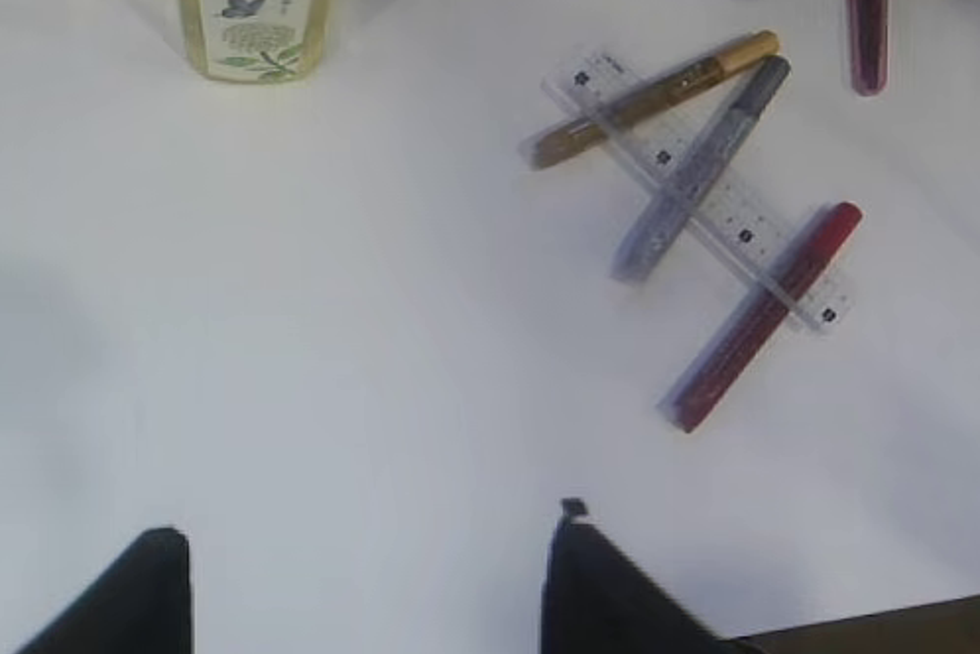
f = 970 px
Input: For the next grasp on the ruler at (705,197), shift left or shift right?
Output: right
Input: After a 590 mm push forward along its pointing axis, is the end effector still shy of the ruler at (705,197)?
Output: no
